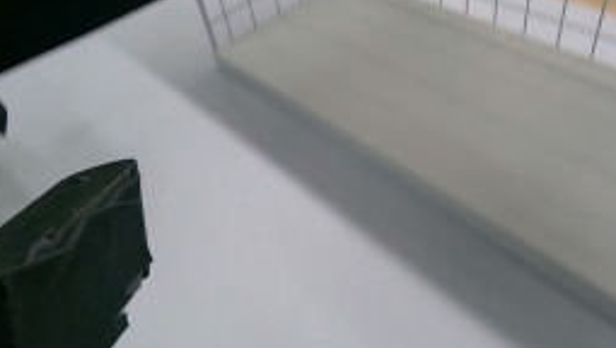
Next, the distance between point x=167, y=6 and point x=68, y=49. Measure in centimeters. Round it. Number only.
10
Compute the depth of point x=167, y=6 in camera coordinates. Measure in centimeters. Round it. Number only.
51
From the camera's point of view, which is nearer: point x=508, y=165 or point x=593, y=259?
point x=593, y=259
